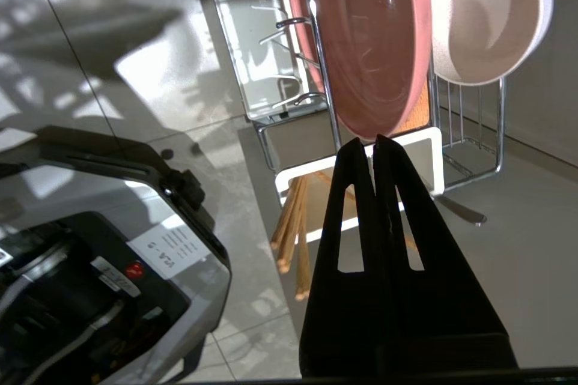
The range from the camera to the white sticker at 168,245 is 67.7 cm.
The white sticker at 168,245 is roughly 9.5 cm across.
